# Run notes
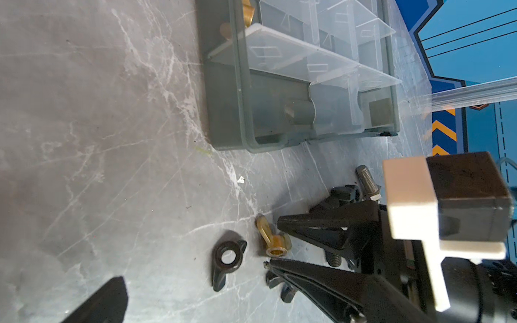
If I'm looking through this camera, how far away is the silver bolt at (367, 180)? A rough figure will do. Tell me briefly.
Roughly 365 millimeters.
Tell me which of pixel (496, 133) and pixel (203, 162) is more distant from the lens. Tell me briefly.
Pixel (496, 133), I'd say.
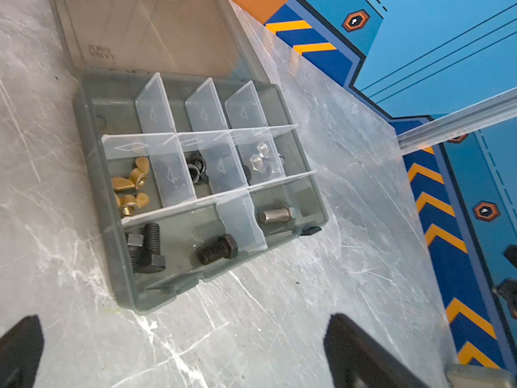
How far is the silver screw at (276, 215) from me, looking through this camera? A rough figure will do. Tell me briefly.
It's about 432 millimeters away.
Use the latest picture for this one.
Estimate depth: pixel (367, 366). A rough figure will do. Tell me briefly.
The depth is 89 millimeters.
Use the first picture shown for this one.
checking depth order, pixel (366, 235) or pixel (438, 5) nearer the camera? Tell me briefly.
pixel (366, 235)
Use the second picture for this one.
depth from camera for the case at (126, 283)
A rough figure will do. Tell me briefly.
Around 213 millimeters.
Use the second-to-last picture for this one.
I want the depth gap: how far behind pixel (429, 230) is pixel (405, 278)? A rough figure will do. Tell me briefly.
Just about 44 millimeters.
